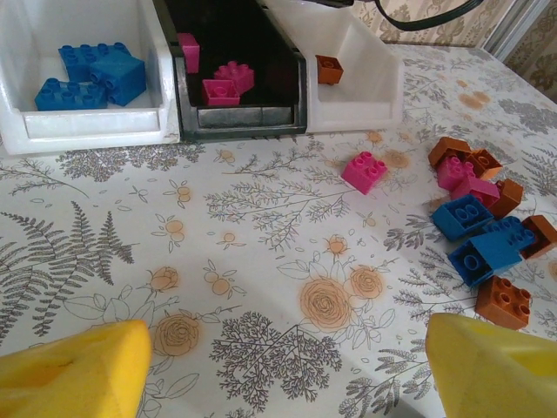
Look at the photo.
Of the magenta-pink lego at <364, 170> and the blue brick at <57, 95>, which one is closer to the gripper's fingertips? Answer in JSON.
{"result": "magenta-pink lego"}

Which way across the photo must the blue brick at <57, 95> be dragged so that it reaches the orange brick at <503, 304>? Answer right or left. Answer in JSON.
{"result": "right"}

Assuming the magenta-pink lego at <364, 170> stays put, should the orange brick at <503, 304> be carried down or up in the picture to reach it? Answer in JSON.
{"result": "up"}

